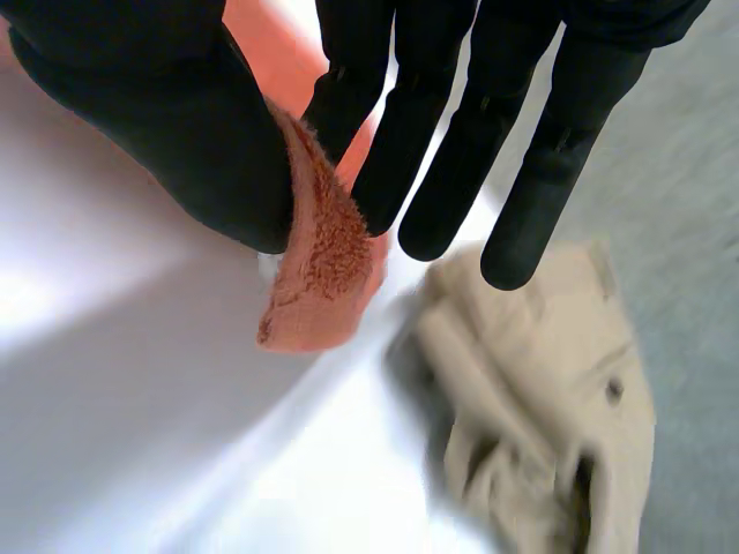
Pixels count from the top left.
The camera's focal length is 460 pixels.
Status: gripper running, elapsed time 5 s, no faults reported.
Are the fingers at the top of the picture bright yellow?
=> No, the fingers are black.
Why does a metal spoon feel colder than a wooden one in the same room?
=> Metal conducts heat away from your hand faster than wood does.
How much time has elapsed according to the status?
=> 5 seconds
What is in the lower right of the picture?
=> It is a crumpled piece of beige fabric.
please estimate depth for the beige garment @ x=543, y=382
No need to be exact.
=> 25 cm
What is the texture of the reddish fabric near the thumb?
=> It has a fuzzy, looped texture like terry cloth.
